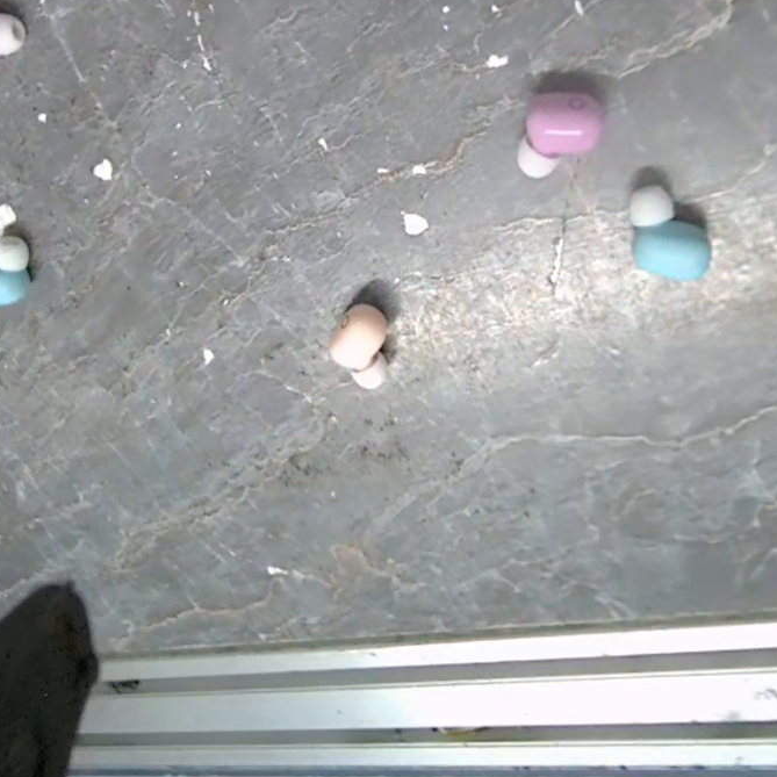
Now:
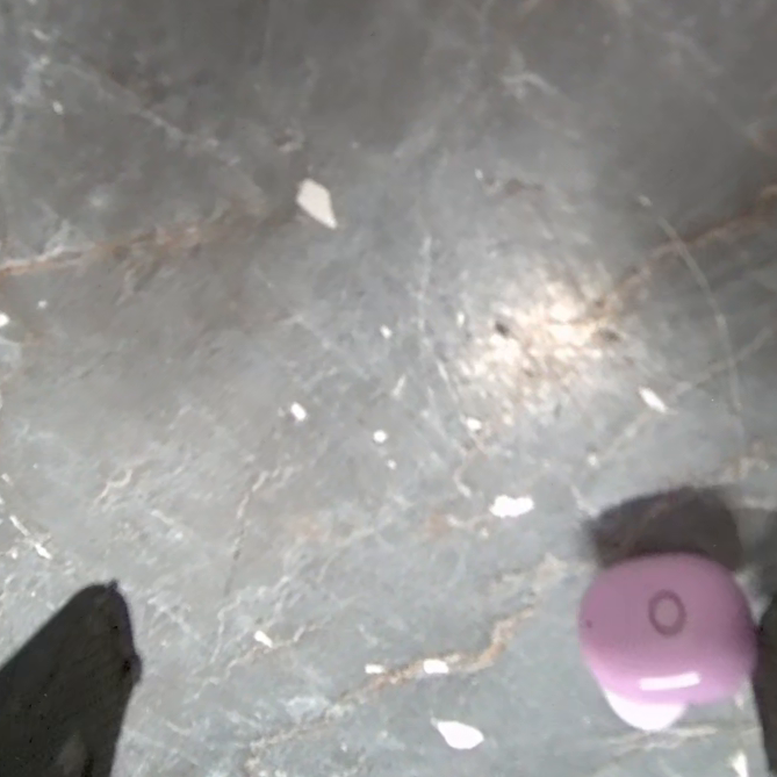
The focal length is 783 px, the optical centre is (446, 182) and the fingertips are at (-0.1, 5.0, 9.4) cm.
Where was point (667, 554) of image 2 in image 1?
[561, 98]
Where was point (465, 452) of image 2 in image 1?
[484, 24]
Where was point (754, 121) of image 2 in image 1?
out of view
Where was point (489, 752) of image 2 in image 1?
[427, 237]
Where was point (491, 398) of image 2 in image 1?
out of view
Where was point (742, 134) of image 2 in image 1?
out of view
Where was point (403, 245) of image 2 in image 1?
out of view
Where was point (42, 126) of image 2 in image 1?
out of view
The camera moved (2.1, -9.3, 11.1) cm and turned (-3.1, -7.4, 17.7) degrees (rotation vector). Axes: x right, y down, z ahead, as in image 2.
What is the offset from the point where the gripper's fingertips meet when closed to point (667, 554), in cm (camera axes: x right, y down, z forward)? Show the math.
In image 1: (561, 98)
Lens distortion: small
With the camera's turn undone = (561, 98) rotated by (3.1, 7.4, -17.7) degrees = (628, 5)
Shift in y = 5 - 554 = -549 px
Pixels from centre = 5 - 182 = -177 px
Depth = (focal length * move down - pixels from centre * move ahead) / shift = (783 * (-9.3) - (-177) * 11.1) / (-549) = (-7281.9 - (-1964.7)) / (-549) = -5317.2 / (-549) = 9.7 cm
Right of the camera ~ 2.8 cm
Down from the camera ~ 4.3 cm
From the fingertips = (right, down, depth) - fingertips = (2.8, 4.3, 9.7) - (-0.1, 5.0, 9.4) = (2.9, -0.7, 0.3) cm
Between the fingers? maybe
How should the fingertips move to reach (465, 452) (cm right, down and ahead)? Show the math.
In image 1: (484, 24)
Lens distortion: small
With the camera's turn undone = (484, 24) rotated by (3.1, 7.4, -17.7) degrees = (528, -42)
Shift in y = -42 - 452 = -494 px
Pixels from centre = -42 - 182 = -224 px
Depth = (focal length * move down - pixels from centre * move ahead) / shift = (783 * (-9.3) - (-224) * 11.1) / (-494) = (-7281.9 - (-2486.4)) / (-494) = -4795.5 / (-494) = 9.7 cm
Right of the camera ~ 0.2 cm
Down from the camera ~ 3.1 cm
From the fingertips = (right, down, depth) - fingertips = (0.2, 3.1, 9.7) - (-0.1, 5.0, 9.4) = (0.3, -1.9, 0.3) cm
Between the fingers? maybe
